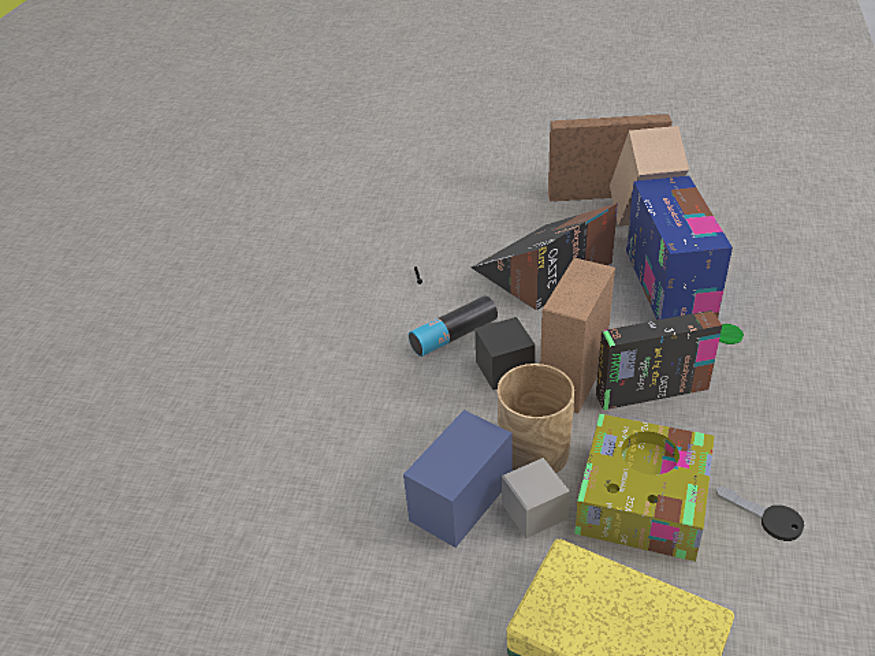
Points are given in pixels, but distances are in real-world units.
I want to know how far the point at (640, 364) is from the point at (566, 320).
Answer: 6.7 cm
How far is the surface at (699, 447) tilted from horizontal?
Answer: 0 degrees
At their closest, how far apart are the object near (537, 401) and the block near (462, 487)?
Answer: 0.5 cm
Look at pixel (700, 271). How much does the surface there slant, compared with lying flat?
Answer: 90 degrees
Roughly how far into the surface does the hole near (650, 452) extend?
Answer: 1.1 cm
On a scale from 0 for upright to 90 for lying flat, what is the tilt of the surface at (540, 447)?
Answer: 1 degree
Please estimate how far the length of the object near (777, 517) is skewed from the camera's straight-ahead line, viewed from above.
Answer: 39 degrees
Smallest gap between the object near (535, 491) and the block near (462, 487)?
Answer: 0.5 cm
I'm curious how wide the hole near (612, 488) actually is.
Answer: 0.8 cm
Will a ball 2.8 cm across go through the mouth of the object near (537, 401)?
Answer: yes
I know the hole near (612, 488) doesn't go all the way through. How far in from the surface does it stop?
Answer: 0.5 cm
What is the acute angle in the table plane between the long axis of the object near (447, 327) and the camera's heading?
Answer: 59 degrees
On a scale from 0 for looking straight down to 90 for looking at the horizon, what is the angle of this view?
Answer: 49 degrees
